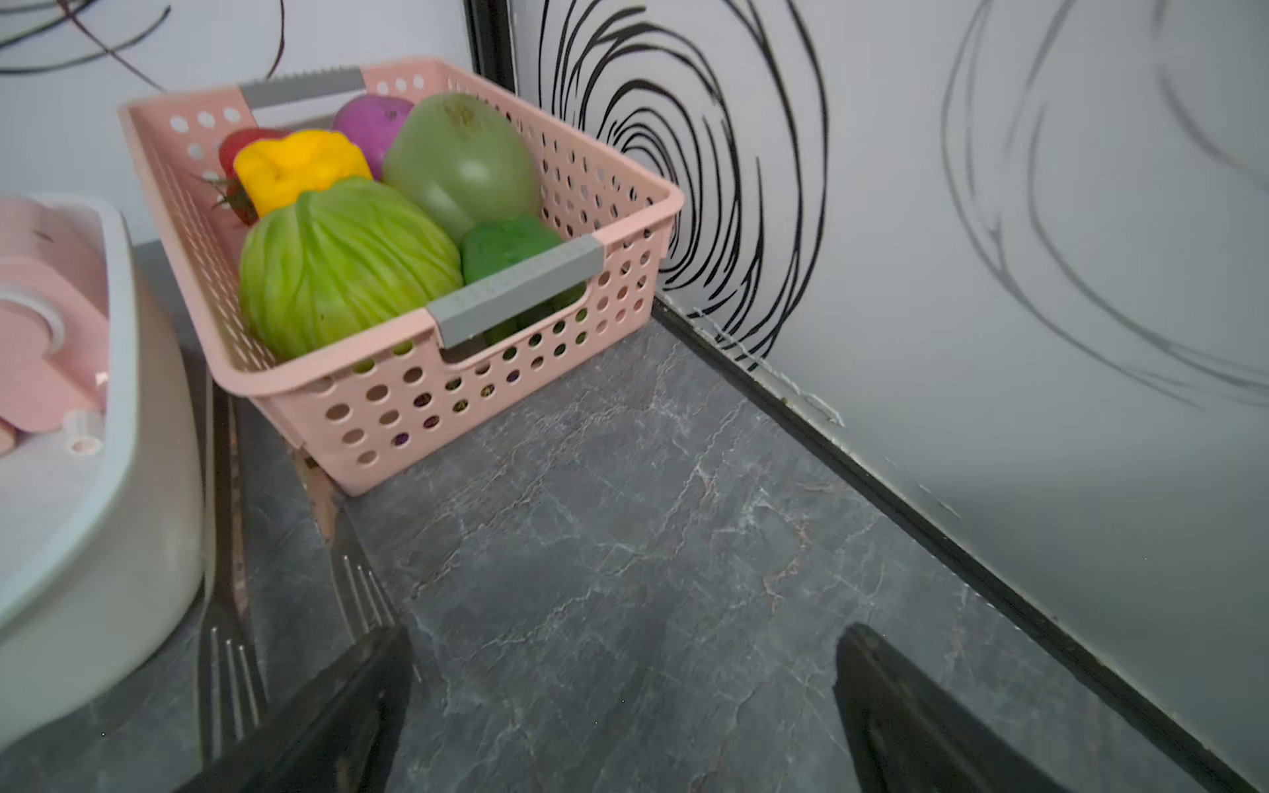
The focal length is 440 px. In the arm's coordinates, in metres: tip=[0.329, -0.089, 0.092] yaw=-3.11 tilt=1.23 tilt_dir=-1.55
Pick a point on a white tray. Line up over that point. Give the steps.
White tray: pixel (103, 548)
Spot straight below the gripper: (619, 726)
Gap right in the image ~ -0.146 m
Gap up in the image ~ 0.026 m
Image right, in the arm's axes = (cos(yaw), sin(yaw)) = (cos(-3.11), sin(-3.11)) = (-1.000, -0.032)
Image up, in the arm's axes = (-sin(yaw), cos(yaw)) = (0.032, -1.000)
Move = gap right * image right + gap up * image up = -0.146 * (-1.000, -0.032) + 0.026 * (0.032, -1.000) = (0.147, -0.021) m
Goal = tip + move = (0.329, -0.089) + (0.147, -0.021) = (0.476, -0.110) m
Distance to move = sqrt(0.147**2 + (-0.021)**2) = 0.148 m
Lined up to begin with (within 0.02 m)? 0.148 >= 0.02, so no
